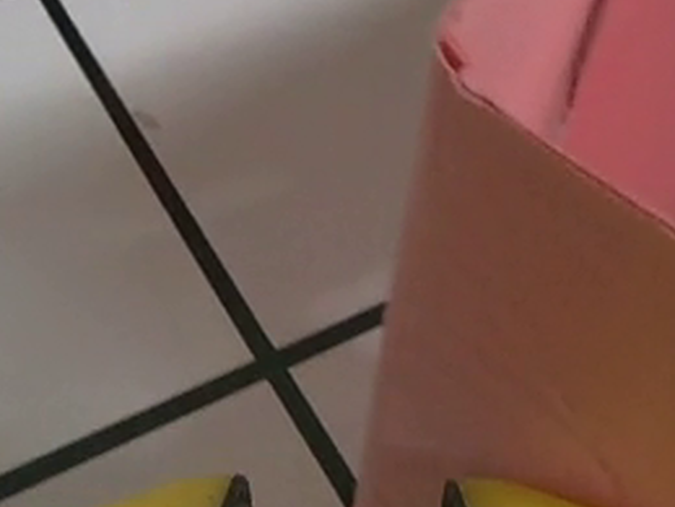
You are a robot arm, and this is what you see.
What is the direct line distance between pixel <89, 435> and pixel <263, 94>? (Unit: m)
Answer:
0.08 m
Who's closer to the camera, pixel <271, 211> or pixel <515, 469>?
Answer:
pixel <515, 469>
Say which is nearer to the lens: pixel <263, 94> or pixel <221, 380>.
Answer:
pixel <221, 380>
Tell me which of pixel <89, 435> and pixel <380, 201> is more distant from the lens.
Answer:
pixel <380, 201>
